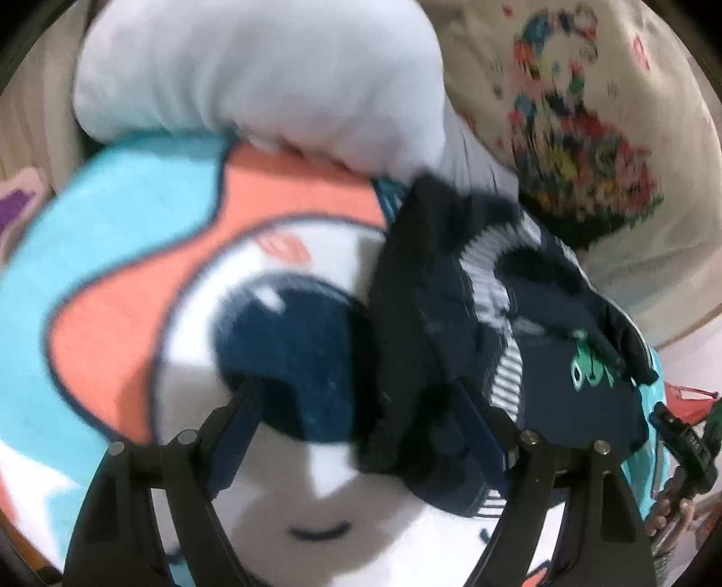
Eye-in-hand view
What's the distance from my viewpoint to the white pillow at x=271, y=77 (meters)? 0.119 m
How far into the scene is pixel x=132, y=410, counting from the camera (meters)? 0.091 m
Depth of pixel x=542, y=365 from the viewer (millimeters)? 183 mm
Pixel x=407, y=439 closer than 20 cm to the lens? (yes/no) Yes
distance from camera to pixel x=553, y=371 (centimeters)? 18.4 cm
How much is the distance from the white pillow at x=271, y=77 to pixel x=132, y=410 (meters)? 0.195 m
